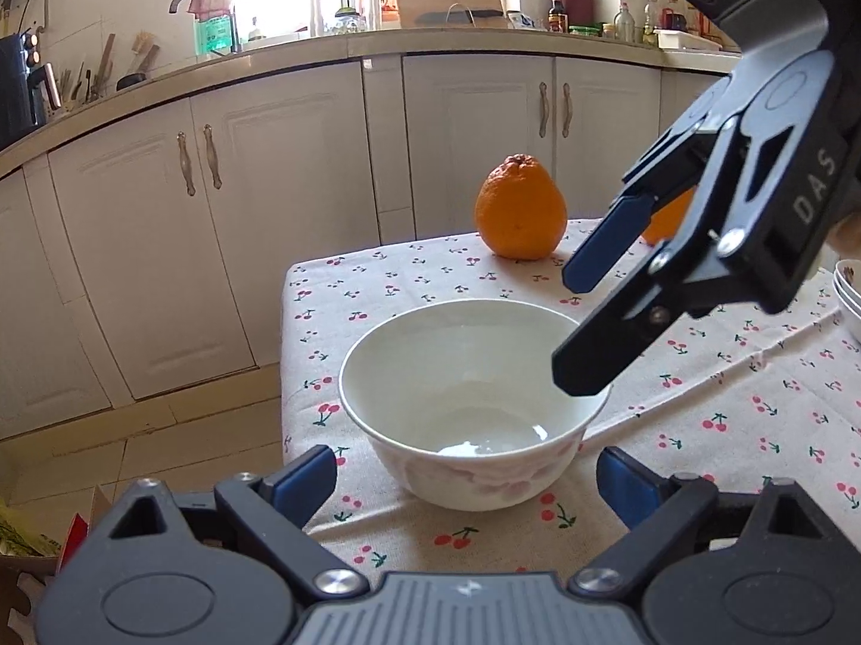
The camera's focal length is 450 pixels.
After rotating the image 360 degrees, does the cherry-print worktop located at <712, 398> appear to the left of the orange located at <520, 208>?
No.
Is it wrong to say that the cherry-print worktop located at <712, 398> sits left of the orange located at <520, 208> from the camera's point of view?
Yes.
